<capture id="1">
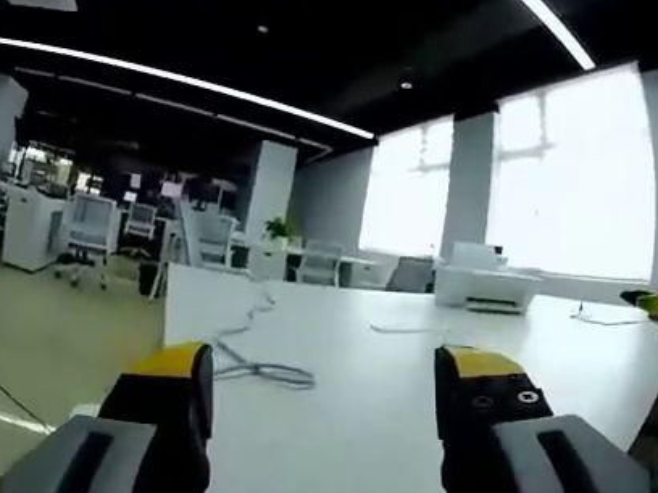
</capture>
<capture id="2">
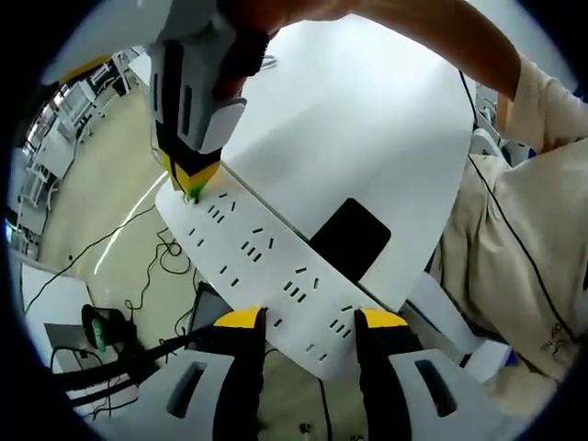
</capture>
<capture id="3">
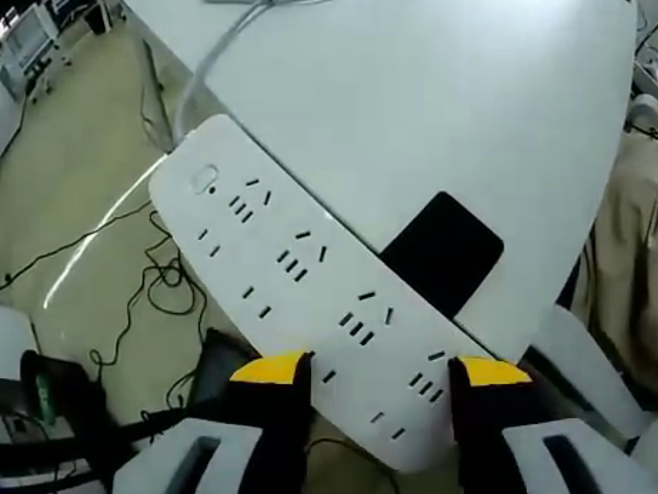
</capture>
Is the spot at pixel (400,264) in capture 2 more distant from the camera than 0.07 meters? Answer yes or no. yes
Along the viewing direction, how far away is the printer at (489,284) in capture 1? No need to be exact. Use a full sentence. Along the camera's viewing axis, the printer at (489,284) in capture 1 is 1.3 meters out.
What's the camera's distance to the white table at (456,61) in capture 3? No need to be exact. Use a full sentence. The range from the camera to the white table at (456,61) in capture 3 is 0.2 meters.
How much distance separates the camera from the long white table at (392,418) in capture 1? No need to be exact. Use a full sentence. The estimated depth of the long white table at (392,418) in capture 1 from the camera is 0.3 meters.
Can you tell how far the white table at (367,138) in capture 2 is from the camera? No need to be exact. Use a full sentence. The white table at (367,138) in capture 2 is at a depth of 0.2 meters.
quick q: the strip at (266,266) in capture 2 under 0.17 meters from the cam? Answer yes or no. yes
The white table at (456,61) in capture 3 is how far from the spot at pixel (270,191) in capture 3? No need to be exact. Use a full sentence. A straight line from the spot at pixel (270,191) in capture 3 to the white table at (456,61) in capture 3 would be 0.2 meters long.
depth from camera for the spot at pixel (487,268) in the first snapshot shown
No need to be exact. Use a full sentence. The distance from the camera to the spot at pixel (487,268) in the first snapshot shown is 1.5 meters.
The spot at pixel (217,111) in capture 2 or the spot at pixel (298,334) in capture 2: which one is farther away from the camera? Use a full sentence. Comparing how far the spot at pixel (217,111) in capture 2 and the spot at pixel (298,334) in capture 2 are from the camera, the farther is the spot at pixel (298,334) in capture 2.
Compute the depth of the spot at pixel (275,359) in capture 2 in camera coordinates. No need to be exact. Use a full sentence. Relative to the camera, the spot at pixel (275,359) in capture 2 sits at a depth of 0.7 meters.
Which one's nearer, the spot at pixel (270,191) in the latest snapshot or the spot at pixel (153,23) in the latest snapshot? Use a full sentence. The spot at pixel (270,191) in the latest snapshot and the spot at pixel (153,23) in the latest snapshot differ in depth, and the closer of them is the spot at pixel (270,191) in the latest snapshot.
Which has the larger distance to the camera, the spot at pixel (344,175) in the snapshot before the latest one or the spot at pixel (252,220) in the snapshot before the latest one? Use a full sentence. Between the spot at pixel (344,175) in the snapshot before the latest one and the spot at pixel (252,220) in the snapshot before the latest one, the object deeper in the scene is the spot at pixel (344,175) in the snapshot before the latest one.
